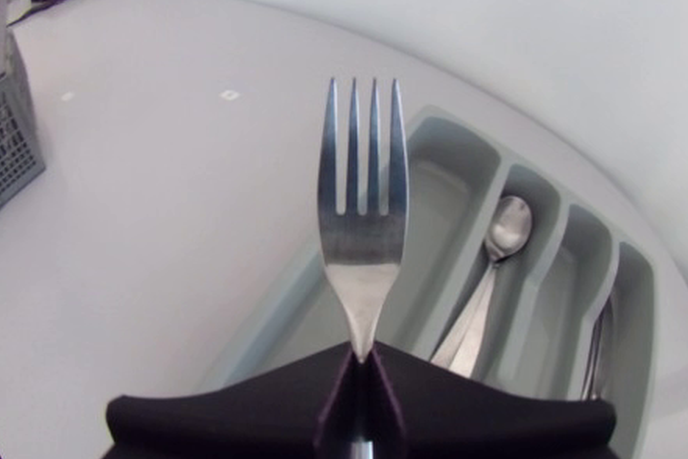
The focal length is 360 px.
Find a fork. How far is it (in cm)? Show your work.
Pixel: (361, 233)
Endpoints: (319, 221), (406, 221)
Size in pixels = 406 - 319 = 87 px
Actual size ≈ 2.4 cm
Distance from the camera = focal length × actual size / size in pixels = 360 × 2.4 / 87 = 9.9 cm
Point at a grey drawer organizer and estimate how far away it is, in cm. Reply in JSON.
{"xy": [579, 266], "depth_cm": 29.9}
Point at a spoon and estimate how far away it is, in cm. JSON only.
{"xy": [510, 227], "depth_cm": 28.9}
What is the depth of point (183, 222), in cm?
24.8
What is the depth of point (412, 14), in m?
0.44
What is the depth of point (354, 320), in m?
0.09
